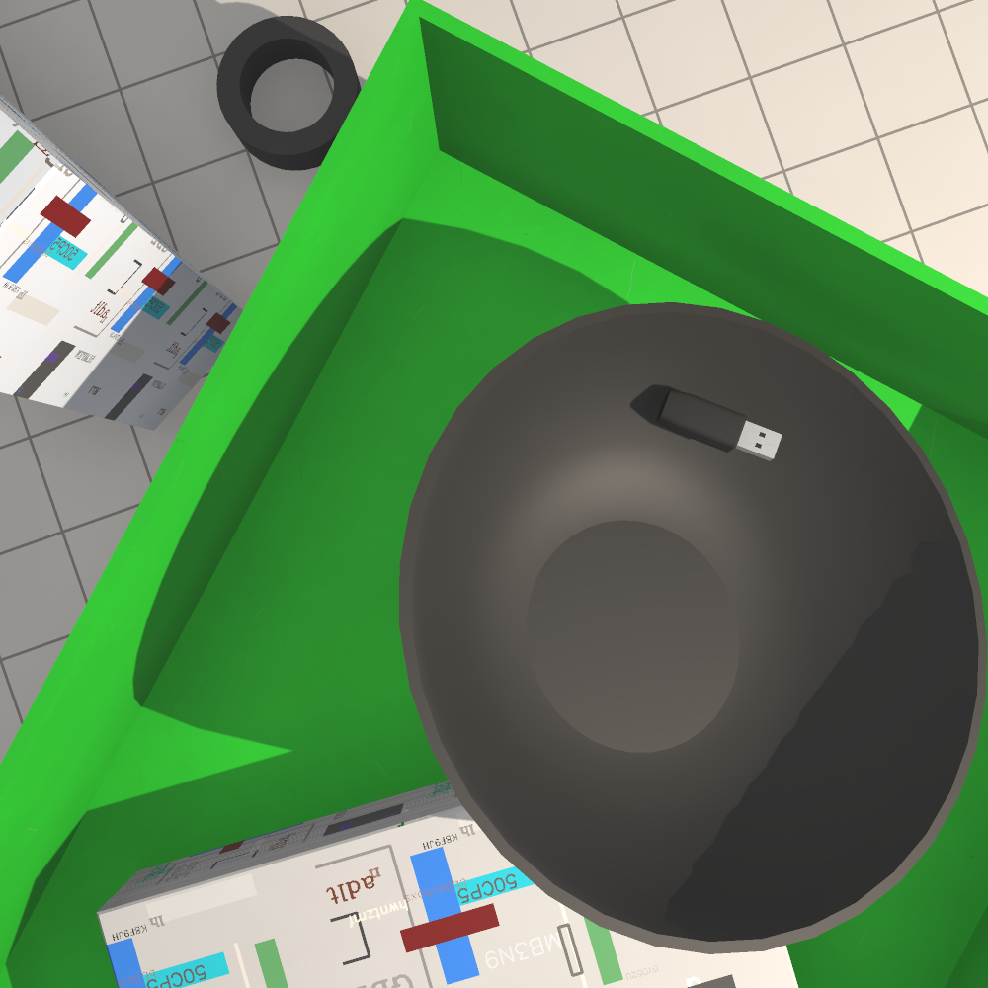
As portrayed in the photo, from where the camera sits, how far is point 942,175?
0.439m

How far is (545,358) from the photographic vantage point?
346mm

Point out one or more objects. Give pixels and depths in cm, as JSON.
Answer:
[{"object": "plug", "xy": [715, 425], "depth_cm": 37.0}]

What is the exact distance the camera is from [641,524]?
39.2 cm

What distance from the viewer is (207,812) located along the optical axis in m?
0.432

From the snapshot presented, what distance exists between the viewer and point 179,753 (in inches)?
17.04

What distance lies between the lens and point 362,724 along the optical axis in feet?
1.420

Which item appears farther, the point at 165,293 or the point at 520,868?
the point at 165,293

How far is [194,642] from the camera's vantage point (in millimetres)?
433

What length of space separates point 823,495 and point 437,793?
0.523ft

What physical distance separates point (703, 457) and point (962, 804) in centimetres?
15.8

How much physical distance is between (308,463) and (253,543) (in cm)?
3.4

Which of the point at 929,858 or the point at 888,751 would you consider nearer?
the point at 888,751

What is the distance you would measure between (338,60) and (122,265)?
152 millimetres

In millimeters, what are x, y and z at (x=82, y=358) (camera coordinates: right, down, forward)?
(-109, -36, 329)

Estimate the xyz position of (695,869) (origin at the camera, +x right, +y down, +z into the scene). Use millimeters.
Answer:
(56, 105, 349)

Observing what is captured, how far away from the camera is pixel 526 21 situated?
0.440 m
